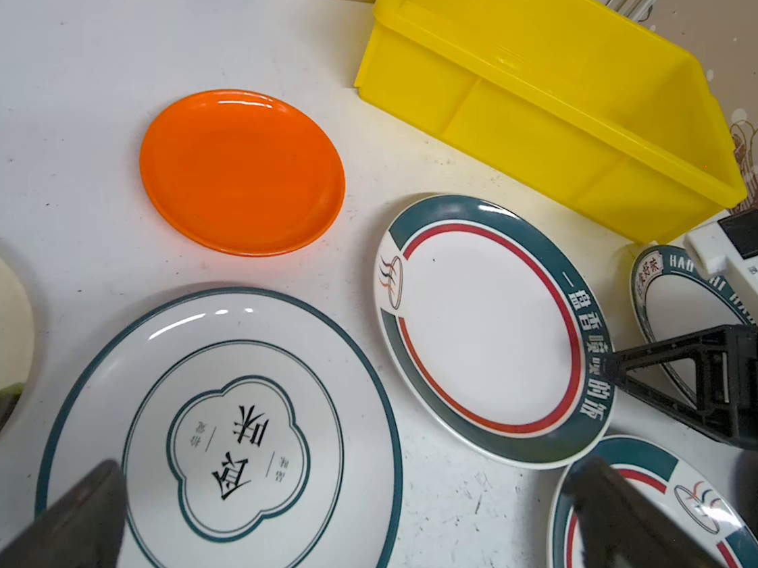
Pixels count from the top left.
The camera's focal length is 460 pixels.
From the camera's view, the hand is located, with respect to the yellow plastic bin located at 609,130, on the left.
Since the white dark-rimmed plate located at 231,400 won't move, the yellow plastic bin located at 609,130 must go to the left in the image to meet it.
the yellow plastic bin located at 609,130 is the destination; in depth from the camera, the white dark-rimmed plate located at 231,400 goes farther
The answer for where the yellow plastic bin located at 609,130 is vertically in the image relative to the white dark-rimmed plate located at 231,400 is up.
